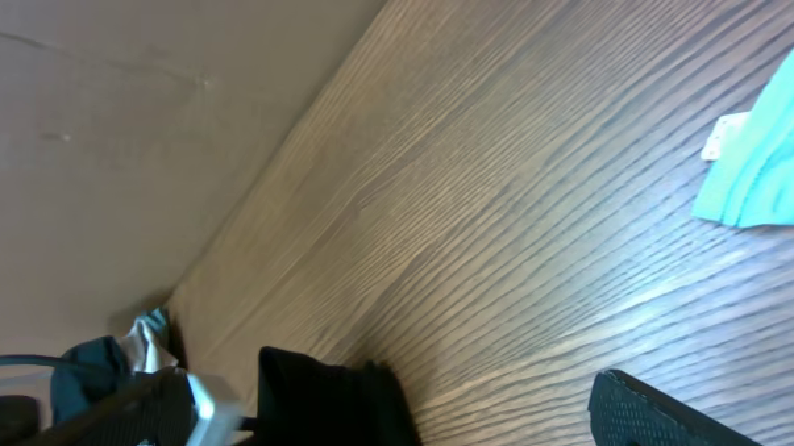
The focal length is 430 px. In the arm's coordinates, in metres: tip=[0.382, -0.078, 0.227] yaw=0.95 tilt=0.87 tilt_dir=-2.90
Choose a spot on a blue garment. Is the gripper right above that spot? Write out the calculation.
Blue garment: at (757, 190)
Going straight down, the gripper lands at: (641, 319)
Gap right in the picture: about 0.061 m
Gap up in the picture: about 0.071 m
Picture right, in the arm's axes = (cos(yaw), sin(yaw)) = (cos(0.95), sin(0.95)) = (0.582, 0.813)
Picture up, in the arm's axes = (-sin(yaw), cos(yaw)) = (-0.813, 0.582)
Move = gap right * picture right + gap up * picture up = 0.061 * (0.582, 0.813) + 0.071 * (-0.813, 0.582) = (-0.022, 0.091) m
New position = tip + move = (0.382, -0.078) + (-0.022, 0.091) = (0.360, 0.013) m
Distance to move = sqrt((-0.022)^2 + 0.091^2) = 0.094 m
Lined up (within 0.02 m)? 0.094 >= 0.02, so no
